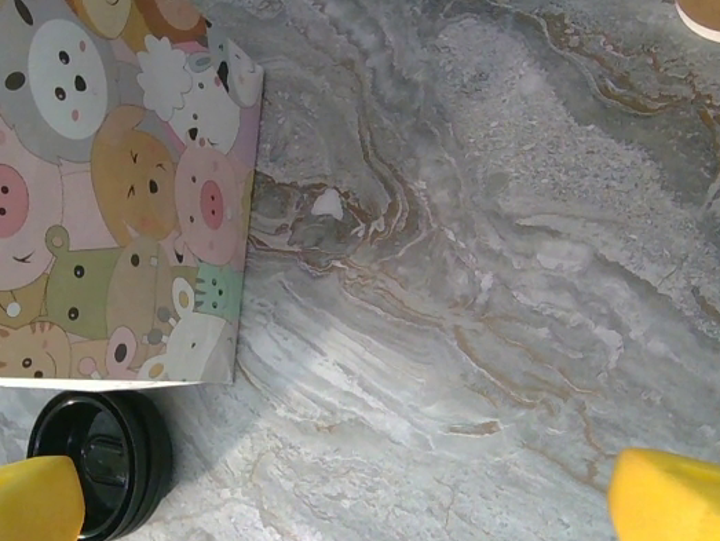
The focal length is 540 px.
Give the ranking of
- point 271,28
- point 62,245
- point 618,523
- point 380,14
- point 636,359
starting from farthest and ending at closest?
point 271,28 → point 380,14 → point 636,359 → point 62,245 → point 618,523

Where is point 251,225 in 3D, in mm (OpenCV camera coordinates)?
(-69, -29, 340)

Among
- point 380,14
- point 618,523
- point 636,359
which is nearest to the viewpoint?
point 618,523

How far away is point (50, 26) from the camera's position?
0.205m

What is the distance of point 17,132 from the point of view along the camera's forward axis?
0.195 meters

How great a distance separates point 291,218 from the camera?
1.076 ft

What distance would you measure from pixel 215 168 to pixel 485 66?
0.525 ft

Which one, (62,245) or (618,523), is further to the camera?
(62,245)

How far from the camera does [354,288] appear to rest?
30.1cm

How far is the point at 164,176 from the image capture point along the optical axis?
268 mm

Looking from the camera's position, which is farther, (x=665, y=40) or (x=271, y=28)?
(x=271, y=28)

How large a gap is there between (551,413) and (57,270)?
22.3 centimetres

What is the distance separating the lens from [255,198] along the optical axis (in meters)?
0.343

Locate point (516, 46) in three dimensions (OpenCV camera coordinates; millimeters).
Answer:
(84, -120, 289)

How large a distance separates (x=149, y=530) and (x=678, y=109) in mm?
370

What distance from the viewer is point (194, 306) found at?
293mm

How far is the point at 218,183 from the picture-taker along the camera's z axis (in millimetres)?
309

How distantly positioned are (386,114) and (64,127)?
0.172 meters

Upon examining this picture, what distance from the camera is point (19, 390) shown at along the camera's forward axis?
0.403 metres

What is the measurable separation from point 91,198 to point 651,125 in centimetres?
25.5

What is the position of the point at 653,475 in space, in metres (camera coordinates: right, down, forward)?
(0.045, 0.032, 0.084)

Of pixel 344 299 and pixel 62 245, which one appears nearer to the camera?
pixel 62 245

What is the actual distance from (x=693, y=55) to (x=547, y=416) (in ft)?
0.587
